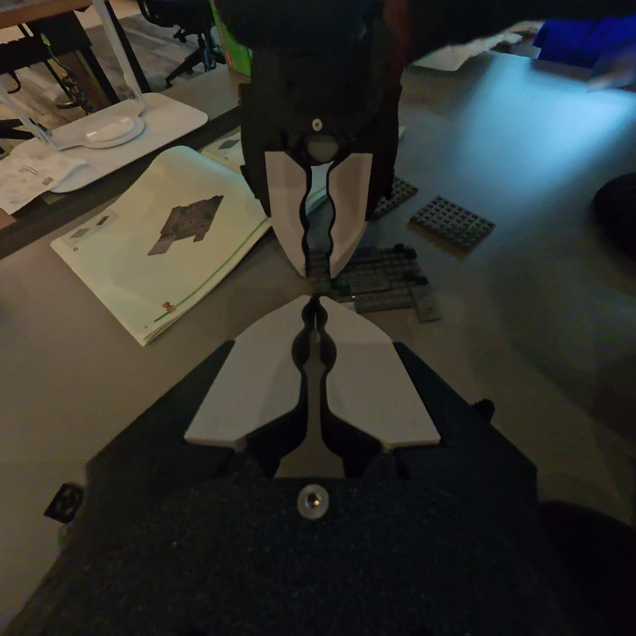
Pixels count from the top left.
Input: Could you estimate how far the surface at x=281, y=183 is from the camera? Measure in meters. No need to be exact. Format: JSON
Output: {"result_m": 0.17}
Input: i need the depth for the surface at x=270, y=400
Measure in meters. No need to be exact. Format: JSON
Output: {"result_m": 0.07}
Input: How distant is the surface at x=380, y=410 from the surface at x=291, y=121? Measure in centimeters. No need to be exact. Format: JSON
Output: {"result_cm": 16}
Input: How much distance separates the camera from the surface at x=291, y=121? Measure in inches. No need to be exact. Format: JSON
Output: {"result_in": 6}
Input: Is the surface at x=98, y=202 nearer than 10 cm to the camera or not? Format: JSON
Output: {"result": false}
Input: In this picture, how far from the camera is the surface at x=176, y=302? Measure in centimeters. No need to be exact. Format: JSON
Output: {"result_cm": 22}
